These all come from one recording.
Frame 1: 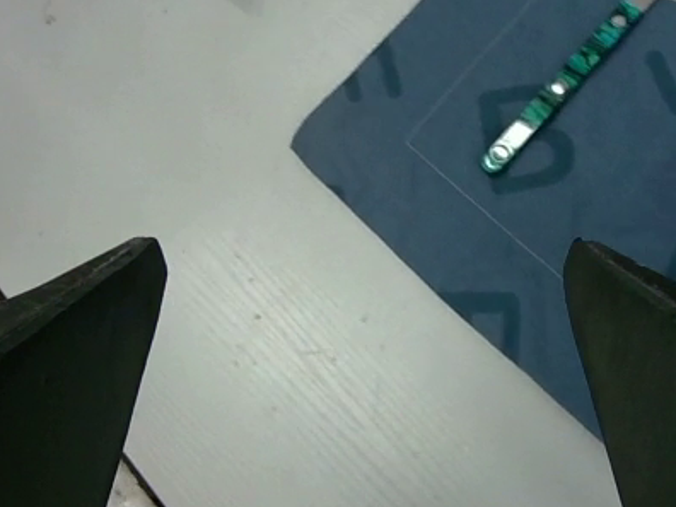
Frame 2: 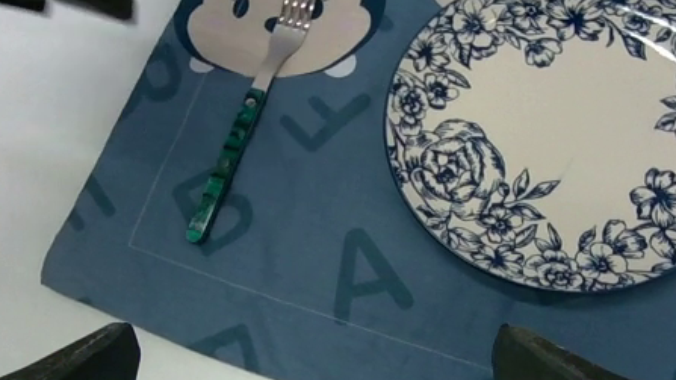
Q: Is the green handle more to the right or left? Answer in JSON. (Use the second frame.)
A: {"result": "left"}
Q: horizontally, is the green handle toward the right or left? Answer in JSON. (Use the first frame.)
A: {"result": "right"}
